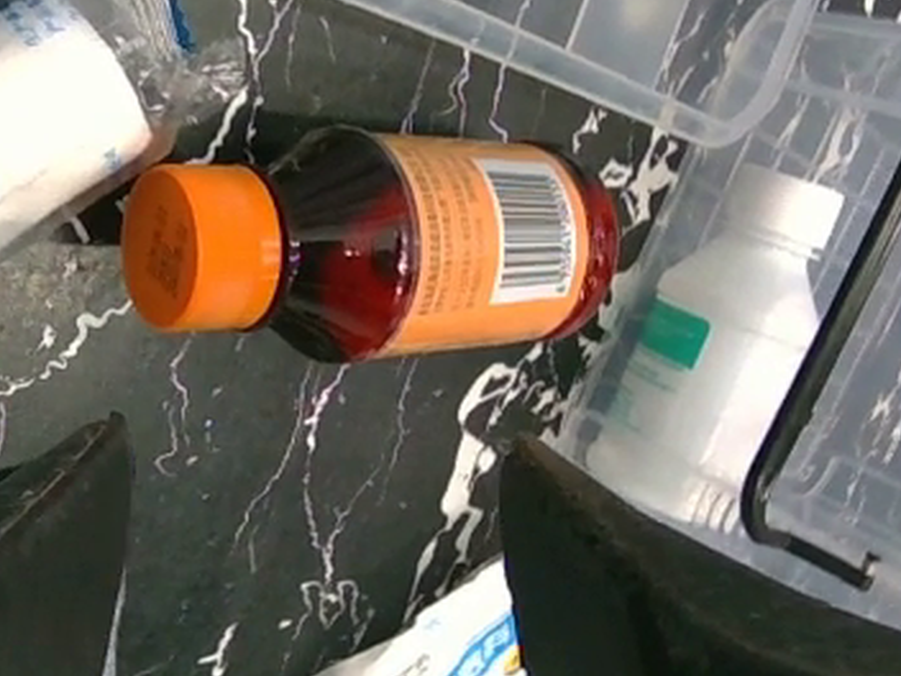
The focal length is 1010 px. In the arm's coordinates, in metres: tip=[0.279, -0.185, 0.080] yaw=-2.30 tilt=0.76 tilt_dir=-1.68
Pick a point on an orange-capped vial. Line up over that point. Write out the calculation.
Orange-capped vial: pixel (377, 241)
Spot straight below the gripper: (114, 304)
Gap right in the picture: about 0.031 m
Gap up in the picture: about 0.020 m
Picture right, in the arm's axes = (cos(yaw), sin(yaw)) = (cos(-2.30), sin(-2.30)) = (-0.666, -0.746)
Picture up, in the arm's axes = (-sin(yaw), cos(yaw)) = (0.746, -0.666)
Move = gap right * picture right + gap up * picture up = 0.031 * (-0.666, -0.746) + 0.020 * (0.746, -0.666) = (-0.006, -0.036) m
Goal = tip + move = (0.279, -0.185) + (-0.006, -0.036) = (0.273, -0.221) m
Length of the move = sqrt((-0.006)^2 + (-0.036)^2) = 0.036 m
Lined up to begin with (within 0.02 m)? 0.036 >= 0.02, so no
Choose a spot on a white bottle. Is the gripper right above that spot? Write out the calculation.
White bottle: pixel (730, 323)
Spot straight below the gripper: (114, 304)
Gap right in the picture: about 0.159 m
Gap up in the picture: about -0.036 m
Picture right, in the arm's axes = (cos(yaw), sin(yaw)) = (cos(-2.30), sin(-2.30)) = (-0.666, -0.746)
Picture up, in the arm's axes = (-sin(yaw), cos(yaw)) = (0.746, -0.666)
Move = gap right * picture right + gap up * picture up = 0.159 * (-0.666, -0.746) + (-0.036) * (0.746, -0.666) = (-0.133, -0.095) m
Goal = tip + move = (0.279, -0.185) + (-0.133, -0.095) = (0.146, -0.280) m
Length of the move = sqrt((-0.133)^2 + (-0.095)^2) = 0.163 m
Lined up (within 0.02 m)? 0.163 >= 0.02, so no
